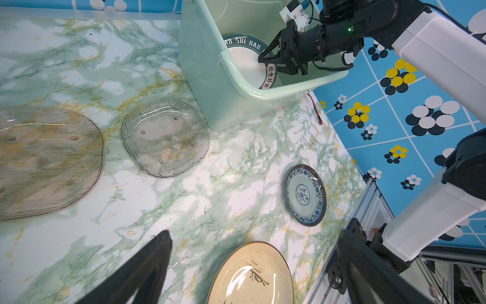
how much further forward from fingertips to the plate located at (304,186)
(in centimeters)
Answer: 32.3 centimeters
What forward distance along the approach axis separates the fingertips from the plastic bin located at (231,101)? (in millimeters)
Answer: 214 millimeters
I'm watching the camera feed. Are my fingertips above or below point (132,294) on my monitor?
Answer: above
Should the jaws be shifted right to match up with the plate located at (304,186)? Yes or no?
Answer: yes
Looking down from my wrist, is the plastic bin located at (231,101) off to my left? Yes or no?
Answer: yes
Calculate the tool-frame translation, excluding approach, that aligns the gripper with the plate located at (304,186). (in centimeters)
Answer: right: 15.5 centimeters, down: 23.8 centimeters
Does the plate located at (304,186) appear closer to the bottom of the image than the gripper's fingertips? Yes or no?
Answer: no
